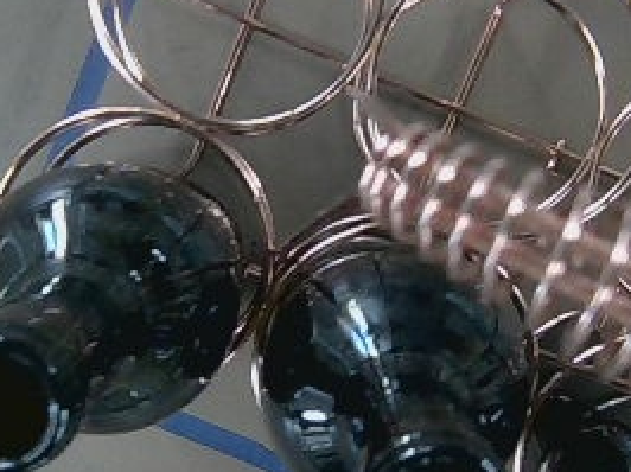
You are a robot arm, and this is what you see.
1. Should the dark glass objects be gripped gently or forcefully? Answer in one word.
Gently
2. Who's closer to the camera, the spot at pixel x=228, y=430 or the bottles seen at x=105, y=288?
The bottles seen at x=105, y=288
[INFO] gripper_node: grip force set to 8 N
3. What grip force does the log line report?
The log reports a grip force of 8 N.
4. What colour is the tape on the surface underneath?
It is blue.
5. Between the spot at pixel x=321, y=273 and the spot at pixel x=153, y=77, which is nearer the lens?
The spot at pixel x=321, y=273
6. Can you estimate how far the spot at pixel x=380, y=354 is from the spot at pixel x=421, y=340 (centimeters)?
1.1 cm
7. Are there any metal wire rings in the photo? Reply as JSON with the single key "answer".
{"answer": "yes"}
